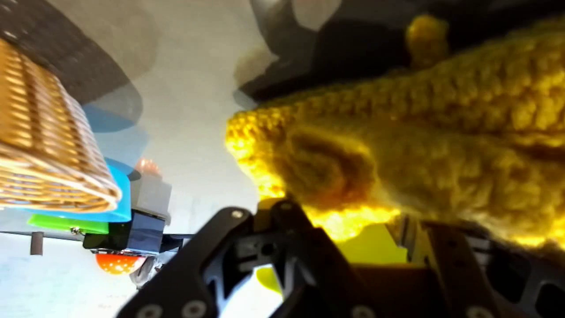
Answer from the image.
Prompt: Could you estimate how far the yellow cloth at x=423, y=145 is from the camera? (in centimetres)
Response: 10.7

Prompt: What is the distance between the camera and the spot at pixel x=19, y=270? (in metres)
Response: 1.486

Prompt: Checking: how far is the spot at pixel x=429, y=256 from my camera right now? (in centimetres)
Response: 9.7

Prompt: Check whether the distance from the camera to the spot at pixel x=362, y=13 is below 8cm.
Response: No

